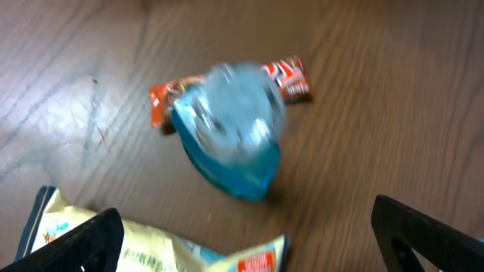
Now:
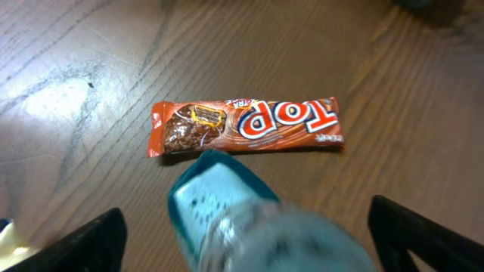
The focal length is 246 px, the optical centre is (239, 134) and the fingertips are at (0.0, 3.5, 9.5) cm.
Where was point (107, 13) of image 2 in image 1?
[98, 21]
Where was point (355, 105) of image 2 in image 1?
[318, 60]
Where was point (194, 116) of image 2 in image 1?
[184, 89]
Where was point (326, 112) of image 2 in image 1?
[291, 68]
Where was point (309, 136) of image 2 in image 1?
[281, 91]
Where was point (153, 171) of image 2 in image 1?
[159, 140]
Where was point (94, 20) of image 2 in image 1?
[88, 28]
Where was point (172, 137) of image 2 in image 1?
[168, 109]
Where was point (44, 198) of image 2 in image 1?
[76, 174]
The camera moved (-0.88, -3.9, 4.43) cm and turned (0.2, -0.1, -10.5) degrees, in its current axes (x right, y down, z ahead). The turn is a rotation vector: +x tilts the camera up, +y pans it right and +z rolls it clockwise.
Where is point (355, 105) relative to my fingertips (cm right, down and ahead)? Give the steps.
Same point in image 1: (318, 60)
Lens distortion: small
With the camera's turn undone = (318, 60) rotated by (-0.2, 0.1, 10.5) degrees = (330, 77)
Parallax in y = 77 - 105 = -28 px
Pixels from centre = 77 - 134 = -57 px
Depth = (focal length * move down - pixels from centre * move ahead) / parallax = (246 * (-3.9) - (-57) * 4.43) / (-28) = (-959.4 - (-252.51)) / (-28) = -706.89 / (-28) = 25.2 cm
Right of the camera = (x - centre x) * depth / focal length = (355 - 239) * 25.2 / 246 = 11.9 cm
Down from the camera = (y - centre y) * depth / focal length = (105 - 134) * 25.2 / 246 = -3.0 cm
Offset = (right, down, depth) - fingertips = (11.9, -3.0, 25.2) - (0.0, 3.5, 9.5) = (11.9, -6.5, 15.7) cm
Between the fingers? no
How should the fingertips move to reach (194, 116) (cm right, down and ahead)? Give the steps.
Same point in image 1: (184, 89)
Lens distortion: small
With the camera's turn undone = (184, 89) rotated by (-0.2, 0.1, 10.5) degrees = (194, 81)
Parallax in y = 81 - 116 = -35 px
Pixels from centre = 81 - 134 = -53 px
Depth = (focal length * move down - pixels from centre * move ahead) / parallax = (246 * (-3.9) - (-53) * 4.43) / (-35) = (-959.4 - (-234.79)) / (-35) = -724.61 / (-35) = 20.7 cm
Right of the camera = (x - centre x) * depth / focal length = (194 - 239) * 20.7 / 246 = -3.8 cm
Down from the camera = (y - centre y) * depth / focal length = (116 - 134) * 20.7 / 246 = -1.5 cm
Offset = (right, down, depth) - fingertips = (-3.8, -1.5, 20.7) - (0.0, 3.5, 9.5) = (-3.8, -5.0, 11.2) cm
Between the fingers? no
